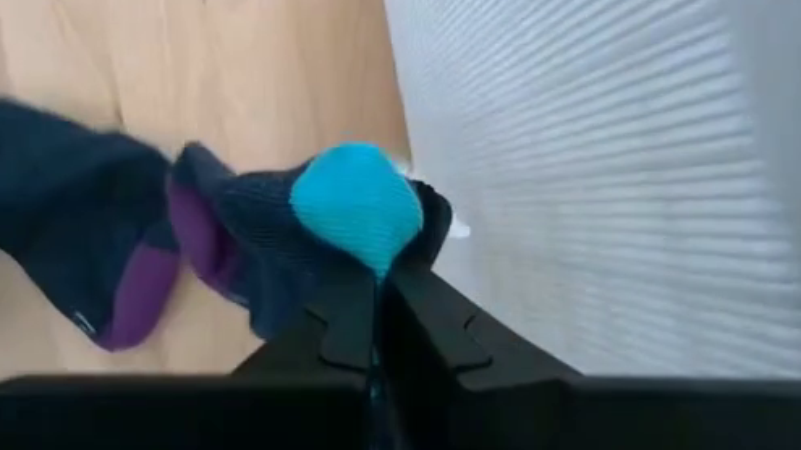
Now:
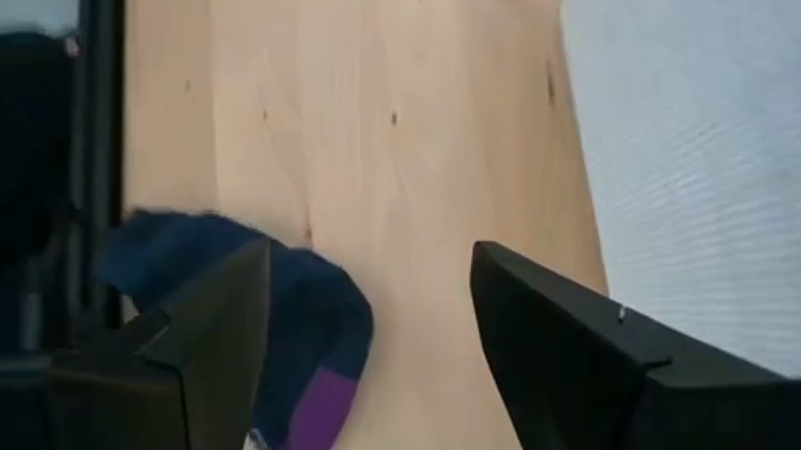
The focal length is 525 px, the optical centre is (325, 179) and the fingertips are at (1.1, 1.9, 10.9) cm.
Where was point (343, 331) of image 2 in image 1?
[160, 207]
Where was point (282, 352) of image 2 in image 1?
[96, 234]
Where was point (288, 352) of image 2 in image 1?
[103, 233]
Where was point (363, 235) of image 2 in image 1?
[176, 112]
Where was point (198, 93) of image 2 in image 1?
out of view
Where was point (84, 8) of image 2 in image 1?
out of view
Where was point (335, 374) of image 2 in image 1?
[155, 249]
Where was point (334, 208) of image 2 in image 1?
[142, 85]
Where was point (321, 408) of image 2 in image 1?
[142, 283]
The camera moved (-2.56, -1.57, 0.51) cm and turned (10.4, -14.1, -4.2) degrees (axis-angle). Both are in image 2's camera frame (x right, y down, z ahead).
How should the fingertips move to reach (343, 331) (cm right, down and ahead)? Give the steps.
In image 1: (160, 207)
Lens distortion: small
Corrected for the turn = (160, 207) rotated by (-10.4, 14.1, 4.2) degrees = (287, 294)
Disparity in x = 287 - 343 = -56 px
Pixels from centre = 287 - 325 = -38 px
Depth = (focal length · move right - pixels from centre · move ahead) / disparity = (525 · (-2.56) - (-38) · 0.51) / (-56) = (-1344 - (-19.38)) / (-56) = -1324.62 / (-56) = 23.7 cm
Right of the camera = (x - centre x) · depth / focal length = (343 - 325) · 23.7 / 525 = 0.8 cm
Down from the camera = (y - centre y) · depth / focal length = (331 - 179) · 23.7 / 525 = 6.9 cm
Offset = (right, down, depth) - fingertips = (0.8, 6.9, 23.7) - (1.1, 1.9, 10.9) = (-0.3, 5.0, 12.8) cm
Between the fingers? no
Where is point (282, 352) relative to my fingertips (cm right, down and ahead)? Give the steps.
In image 1: (96, 234)
Lens distortion: small
Corrected for the turn = (96, 234) rotated by (-10.4, 14.1, 4.2) degrees = (226, 314)
Disparity in x = 226 - 282 = -56 px
Pixels from centre = 226 - 325 = -99 px
Depth = (focal length · move right - pixels from centre · move ahead) / disparity = (525 · (-2.56) - (-99) · 0.51) / (-56) = (-1344 - (-50.49)) / (-56) = -1293.51 / (-56) = 23.1 cm
Right of the camera = (x - centre x) · depth / focal length = (282 - 325) · 23.1 / 525 = -1.9 cm
Down from the camera = (y - centre y) · depth / focal length = (352 - 179) · 23.1 / 525 = 7.6 cm
Offset = (right, down, depth) - fingertips = (-1.9, 7.6, 23.1) - (1.1, 1.9, 10.9) = (-3.0, 5.7, 12.2) cm
Between the fingers? no
